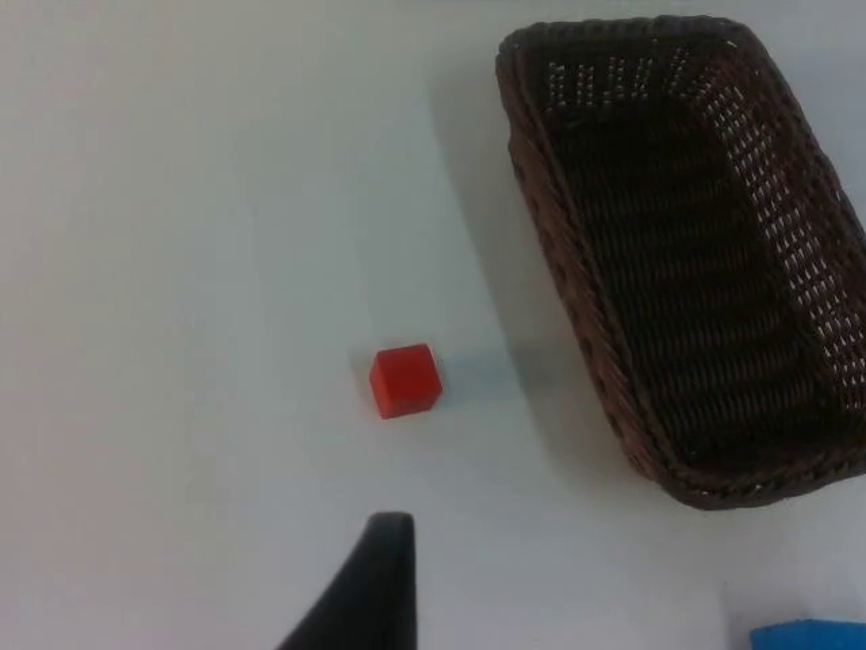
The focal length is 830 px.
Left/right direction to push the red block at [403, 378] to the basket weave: right.
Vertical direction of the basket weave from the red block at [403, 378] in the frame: up
